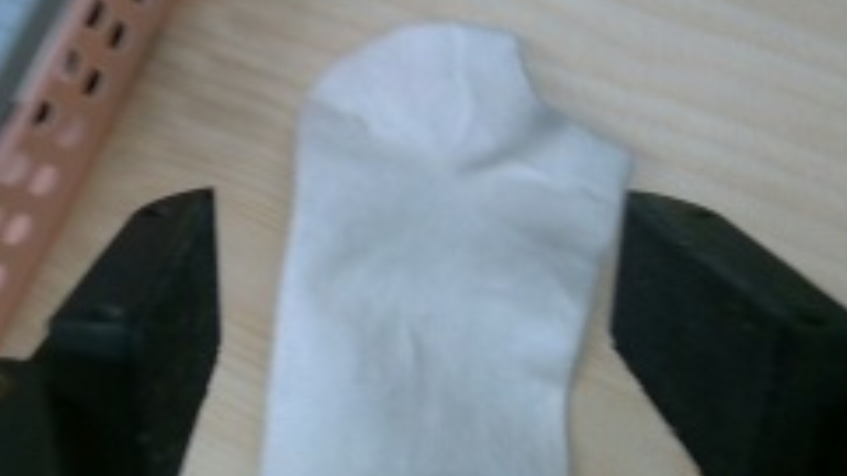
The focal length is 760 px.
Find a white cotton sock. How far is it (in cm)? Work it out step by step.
Position in the image: (460, 190)
Edges: (282, 312), (577, 346)
Span in pixels = sqrt((577 - 282)**2 + (346 - 312)**2) = 297 px
Actual span ~ 8.1 cm
Distance from the camera = focal length * actual span / span in pixels = 760 * 8.1 / 297 = 20.7 cm
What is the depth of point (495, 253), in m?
0.211
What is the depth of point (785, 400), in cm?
7.0
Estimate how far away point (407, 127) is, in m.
0.219
